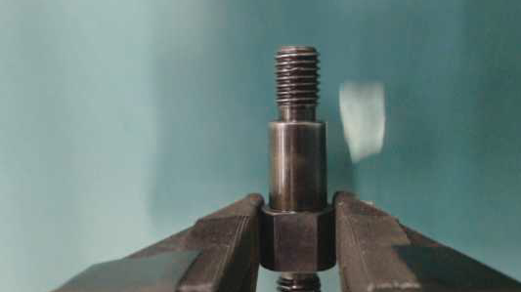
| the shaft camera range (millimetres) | 154 |
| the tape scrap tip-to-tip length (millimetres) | 21 |
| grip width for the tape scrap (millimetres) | 12 |
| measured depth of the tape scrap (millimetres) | 179 |
